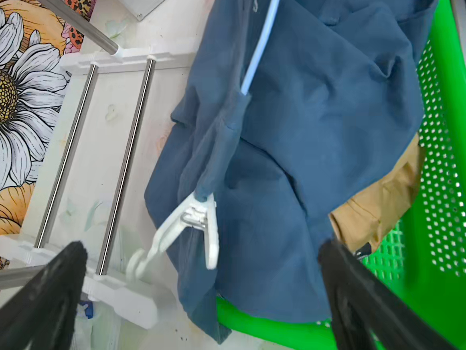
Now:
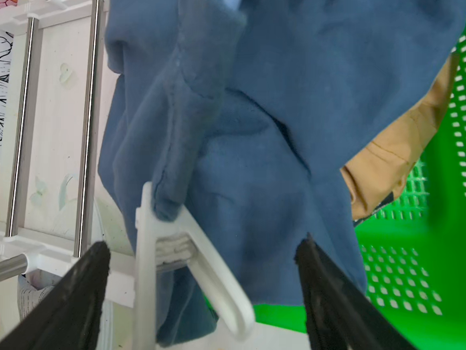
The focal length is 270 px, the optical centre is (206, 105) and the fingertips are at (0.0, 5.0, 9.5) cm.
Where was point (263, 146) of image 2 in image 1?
[276, 189]
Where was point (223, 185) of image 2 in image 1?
[246, 214]
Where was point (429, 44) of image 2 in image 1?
[394, 138]
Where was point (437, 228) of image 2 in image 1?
[412, 288]
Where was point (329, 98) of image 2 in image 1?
[324, 164]
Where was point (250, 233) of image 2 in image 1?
[260, 253]
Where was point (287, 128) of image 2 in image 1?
[294, 180]
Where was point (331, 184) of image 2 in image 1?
[321, 225]
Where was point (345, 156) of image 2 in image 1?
[332, 206]
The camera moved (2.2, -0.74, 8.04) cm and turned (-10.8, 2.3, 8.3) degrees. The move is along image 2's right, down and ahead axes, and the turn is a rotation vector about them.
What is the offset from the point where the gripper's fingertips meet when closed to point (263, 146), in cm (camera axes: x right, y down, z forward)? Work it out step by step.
In image 1: (276, 189)
Lens distortion: small, but non-square pixels can throw off triangulation
Depth: about 15.7 cm
Right of the camera: about 3.3 cm
Down from the camera: about 2.2 cm
Offset = (right, down, depth) - fingertips = (3.3, 2.2, 15.7) - (0.0, 5.0, 9.5) = (3.3, -2.8, 6.2) cm
Between the fingers? no
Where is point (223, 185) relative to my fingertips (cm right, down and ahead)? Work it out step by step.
In image 1: (246, 214)
Lens distortion: small, but non-square pixels can throw off triangulation
Depth: about 15.9 cm
Right of the camera: about 1.0 cm
Down from the camera: about 4.4 cm
Offset = (right, down, depth) - fingertips = (1.0, 4.4, 15.9) - (0.0, 5.0, 9.5) = (1.0, -0.6, 6.4) cm
Between the fingers? no
